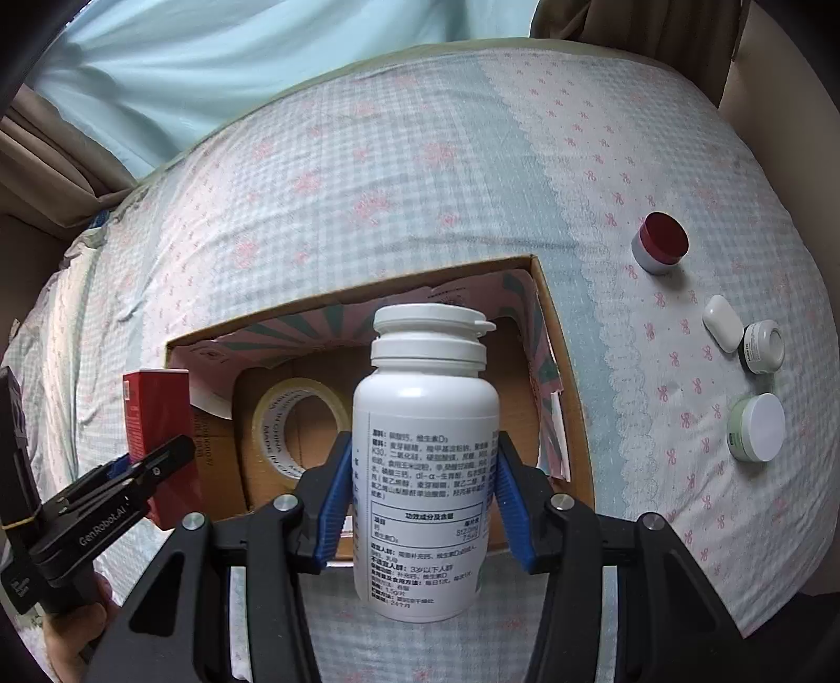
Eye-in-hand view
**Question:** How wide is the small white jar at pixel column 424, row 413 where the fingers would close on it? Round it. Reply in plain English.
**Answer:** Something like 4 cm.

**Question:** Find the distance between the red carton at pixel column 156, row 397 and the camera. Round it. Reply in plain English.
**Answer:** Close to 17 cm.

**Question:** Between the tape roll at pixel column 272, row 411 and the small white jar at pixel column 424, row 413, what's closest to the camera? Reply in plain English.
**Answer:** That would be the small white jar.

